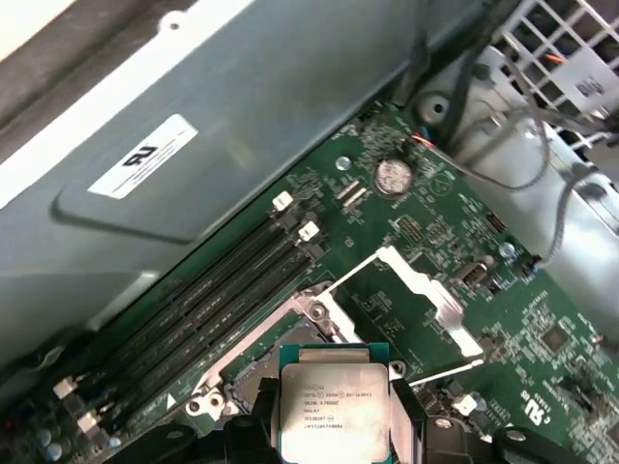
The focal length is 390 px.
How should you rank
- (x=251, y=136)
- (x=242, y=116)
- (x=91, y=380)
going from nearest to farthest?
1. (x=242, y=116)
2. (x=251, y=136)
3. (x=91, y=380)

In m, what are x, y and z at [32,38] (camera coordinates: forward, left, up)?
(0.061, 0.045, 0.032)

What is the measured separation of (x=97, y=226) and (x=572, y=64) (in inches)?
8.53

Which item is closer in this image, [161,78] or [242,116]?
[161,78]

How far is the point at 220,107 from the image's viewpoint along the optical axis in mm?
109

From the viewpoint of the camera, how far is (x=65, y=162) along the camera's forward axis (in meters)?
0.064

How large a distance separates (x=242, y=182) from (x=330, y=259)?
0.210 ft

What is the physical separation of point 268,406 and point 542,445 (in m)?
0.080

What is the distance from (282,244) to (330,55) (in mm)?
101

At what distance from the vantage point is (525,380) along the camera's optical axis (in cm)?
20.3

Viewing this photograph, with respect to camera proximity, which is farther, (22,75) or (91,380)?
(91,380)

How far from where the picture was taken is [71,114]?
2.42 inches

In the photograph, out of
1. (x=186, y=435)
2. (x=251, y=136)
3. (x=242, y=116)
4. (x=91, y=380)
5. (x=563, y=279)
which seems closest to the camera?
(x=186, y=435)

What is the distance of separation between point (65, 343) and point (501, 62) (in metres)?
0.281

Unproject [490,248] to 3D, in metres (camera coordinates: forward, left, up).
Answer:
(0.209, -0.100, -0.006)

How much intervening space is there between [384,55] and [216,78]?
0.106 meters

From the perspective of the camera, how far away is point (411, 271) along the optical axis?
0.156 m

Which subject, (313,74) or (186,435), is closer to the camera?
(186,435)

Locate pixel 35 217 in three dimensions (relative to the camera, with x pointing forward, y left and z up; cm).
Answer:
(8.9, 6.4, 0.5)

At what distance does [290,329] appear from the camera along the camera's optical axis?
20.4 centimetres

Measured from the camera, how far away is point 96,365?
0.204 meters

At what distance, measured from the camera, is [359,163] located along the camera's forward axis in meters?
0.214

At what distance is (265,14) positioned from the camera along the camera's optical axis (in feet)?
0.288
